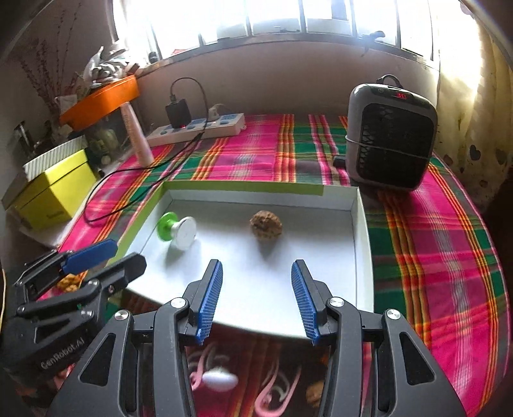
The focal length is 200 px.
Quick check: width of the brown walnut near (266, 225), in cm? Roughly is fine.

~3 centimetres.

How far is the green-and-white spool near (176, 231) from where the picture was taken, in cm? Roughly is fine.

~18 centimetres.

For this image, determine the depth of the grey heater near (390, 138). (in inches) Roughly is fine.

~7 inches.

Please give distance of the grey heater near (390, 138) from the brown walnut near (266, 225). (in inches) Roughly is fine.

~7 inches.

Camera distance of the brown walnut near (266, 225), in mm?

~180 millimetres.

